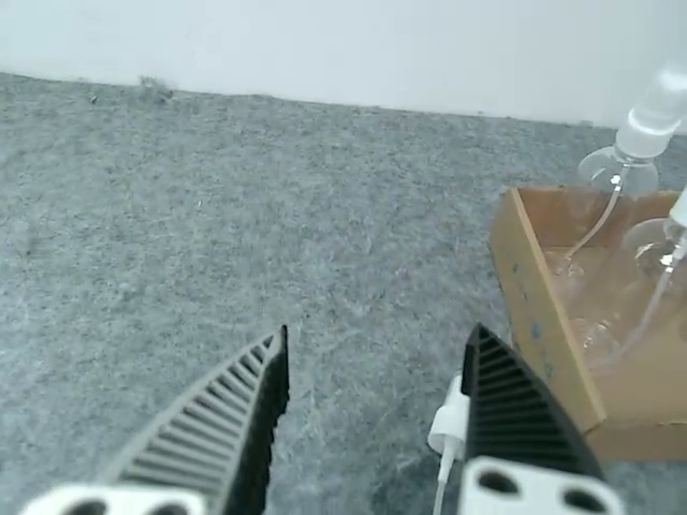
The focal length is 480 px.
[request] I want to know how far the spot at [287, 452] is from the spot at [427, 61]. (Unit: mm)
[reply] About 321 mm.
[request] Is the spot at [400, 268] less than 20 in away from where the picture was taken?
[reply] Yes.
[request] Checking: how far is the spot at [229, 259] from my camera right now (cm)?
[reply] About 28.1 cm.
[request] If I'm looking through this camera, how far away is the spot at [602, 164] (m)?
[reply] About 0.237 m.
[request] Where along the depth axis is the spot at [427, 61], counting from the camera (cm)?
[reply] About 39.7 cm.
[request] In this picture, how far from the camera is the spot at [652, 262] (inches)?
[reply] About 8.0 in.
